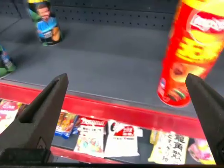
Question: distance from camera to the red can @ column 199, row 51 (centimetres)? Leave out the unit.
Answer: 18.3

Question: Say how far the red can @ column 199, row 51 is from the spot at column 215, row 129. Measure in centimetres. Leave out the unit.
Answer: 12.5

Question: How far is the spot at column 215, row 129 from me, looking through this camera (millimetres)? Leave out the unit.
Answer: 87

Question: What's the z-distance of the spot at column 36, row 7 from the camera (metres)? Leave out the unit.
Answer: 0.347

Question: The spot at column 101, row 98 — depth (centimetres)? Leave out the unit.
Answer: 29.6

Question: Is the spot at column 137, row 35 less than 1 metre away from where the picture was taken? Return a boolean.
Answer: true

